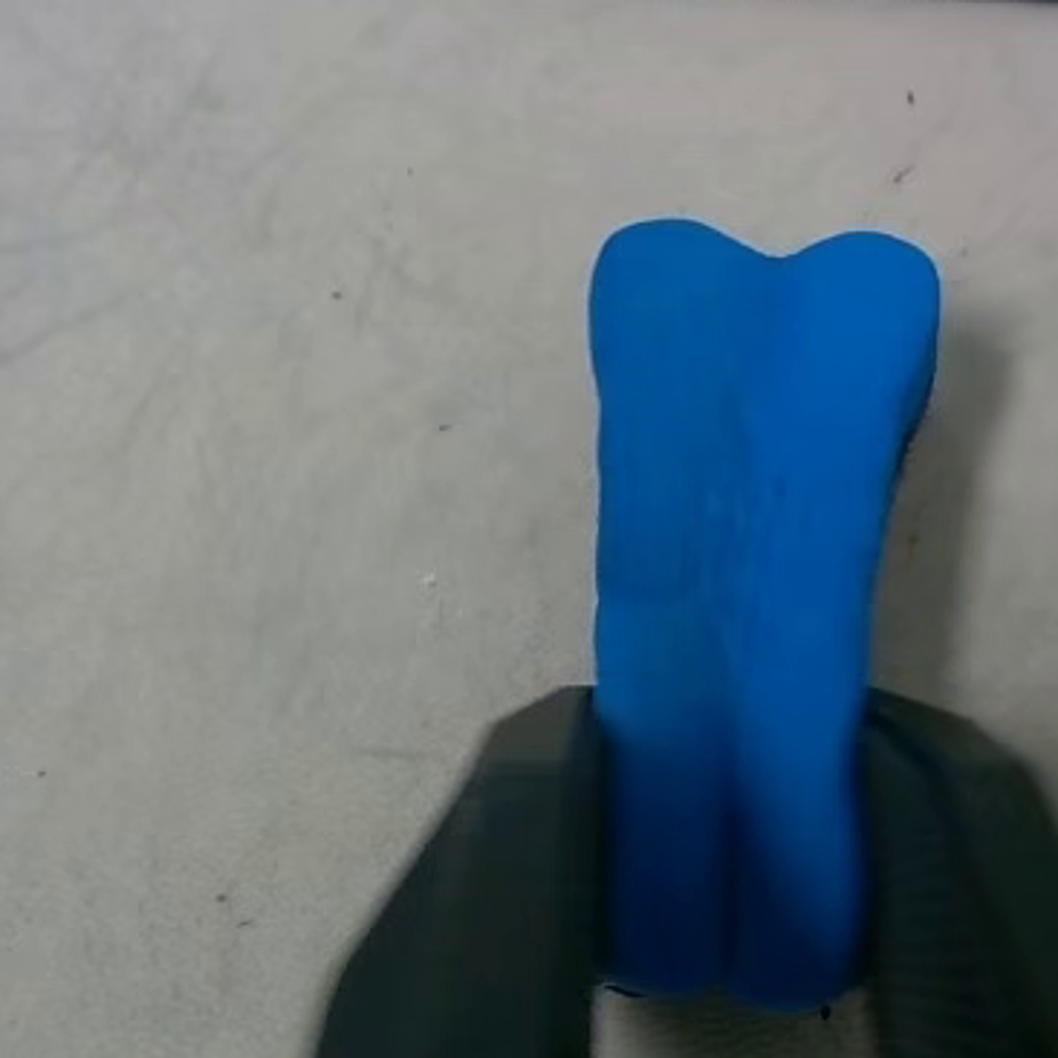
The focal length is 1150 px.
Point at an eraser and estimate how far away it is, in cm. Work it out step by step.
Pixel: (753, 637)
Opposite edges: (722, 986), (767, 256)
Span in pixels = sqrt((767 - 722)^2 + (986 - 256)^2) = 731 px
Physical span: about 6.4 cm
Depth = focal length * physical span / span in pixels = 1150 * 6.4 / 731 = 10.1 cm
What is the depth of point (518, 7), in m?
0.148
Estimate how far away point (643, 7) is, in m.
0.146
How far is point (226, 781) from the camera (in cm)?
11.4
